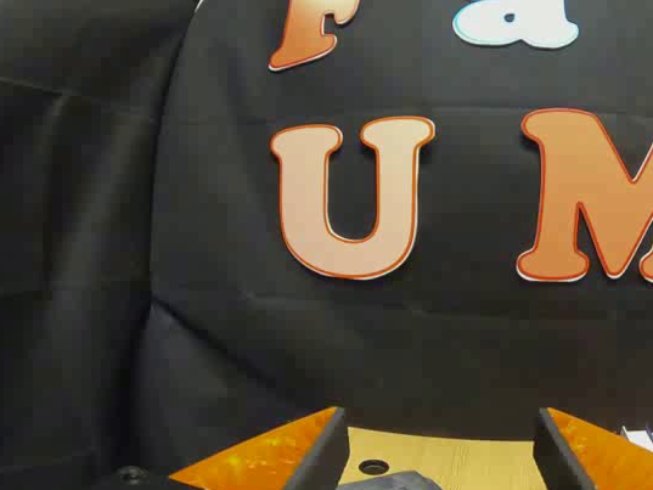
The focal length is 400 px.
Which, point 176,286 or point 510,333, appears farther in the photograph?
point 176,286

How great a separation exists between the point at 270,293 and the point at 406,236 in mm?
303

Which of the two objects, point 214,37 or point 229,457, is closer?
point 229,457

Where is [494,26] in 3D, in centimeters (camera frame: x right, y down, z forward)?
(27.3, -46.3, 55.8)

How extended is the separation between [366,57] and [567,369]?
77.7cm

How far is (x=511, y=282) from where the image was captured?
0.602 metres

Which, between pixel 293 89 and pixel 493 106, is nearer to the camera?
pixel 493 106

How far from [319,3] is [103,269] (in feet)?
2.578

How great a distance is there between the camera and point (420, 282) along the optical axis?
66.4 centimetres

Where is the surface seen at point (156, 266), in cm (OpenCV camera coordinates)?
(-40.6, 5.5, 85.5)

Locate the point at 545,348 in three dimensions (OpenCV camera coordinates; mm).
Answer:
(382, 216, 591)

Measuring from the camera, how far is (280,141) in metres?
0.736

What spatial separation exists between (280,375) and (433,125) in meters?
0.643

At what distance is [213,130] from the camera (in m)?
0.791

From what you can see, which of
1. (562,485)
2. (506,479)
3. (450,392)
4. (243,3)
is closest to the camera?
(562,485)

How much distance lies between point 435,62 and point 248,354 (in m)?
0.761

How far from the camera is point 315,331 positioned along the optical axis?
751 millimetres

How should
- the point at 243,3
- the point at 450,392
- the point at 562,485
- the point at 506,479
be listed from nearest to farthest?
the point at 562,485, the point at 506,479, the point at 450,392, the point at 243,3

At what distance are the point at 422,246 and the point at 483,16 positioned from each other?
1.671 feet

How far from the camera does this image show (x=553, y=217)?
55.3 centimetres

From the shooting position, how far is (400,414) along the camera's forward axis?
0.721 m

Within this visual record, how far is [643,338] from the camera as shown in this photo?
1.677ft

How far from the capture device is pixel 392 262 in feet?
2.210
